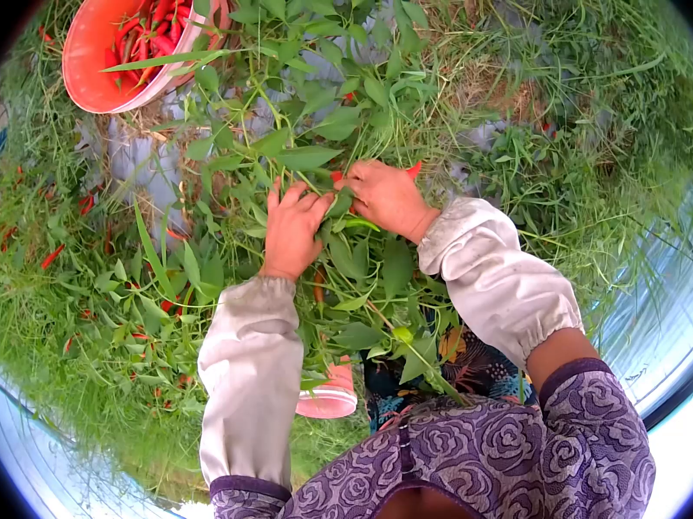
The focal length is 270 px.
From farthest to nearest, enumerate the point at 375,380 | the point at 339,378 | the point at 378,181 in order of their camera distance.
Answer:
1. the point at 339,378
2. the point at 375,380
3. the point at 378,181

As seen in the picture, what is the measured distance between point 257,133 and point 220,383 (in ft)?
2.030

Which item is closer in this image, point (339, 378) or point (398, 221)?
point (398, 221)

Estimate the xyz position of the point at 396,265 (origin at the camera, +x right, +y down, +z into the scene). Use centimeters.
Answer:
(7.3, 0.9, 39.1)

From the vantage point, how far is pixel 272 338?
1.013ft

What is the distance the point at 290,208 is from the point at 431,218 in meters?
0.195

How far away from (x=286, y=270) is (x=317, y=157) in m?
0.163

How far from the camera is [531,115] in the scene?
1.902 feet

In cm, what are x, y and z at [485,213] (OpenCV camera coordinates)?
(17.6, -5.9, 30.3)

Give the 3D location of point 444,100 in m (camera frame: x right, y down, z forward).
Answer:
(0.280, -0.461, 0.634)

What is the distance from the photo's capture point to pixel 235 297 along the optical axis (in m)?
0.319

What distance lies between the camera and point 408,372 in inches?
14.06

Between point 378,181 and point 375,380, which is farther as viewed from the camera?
point 375,380

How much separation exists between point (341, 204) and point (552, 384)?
345 millimetres

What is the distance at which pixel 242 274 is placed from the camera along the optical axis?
48.0 centimetres

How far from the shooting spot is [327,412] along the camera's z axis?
45.94 inches

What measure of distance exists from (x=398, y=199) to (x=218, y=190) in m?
0.607

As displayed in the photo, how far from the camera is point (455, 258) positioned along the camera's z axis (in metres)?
0.318

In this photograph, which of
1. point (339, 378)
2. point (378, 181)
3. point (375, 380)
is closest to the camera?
point (378, 181)

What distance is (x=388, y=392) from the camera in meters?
0.569

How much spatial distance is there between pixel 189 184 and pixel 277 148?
551 mm

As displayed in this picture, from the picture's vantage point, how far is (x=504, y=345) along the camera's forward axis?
0.282 meters
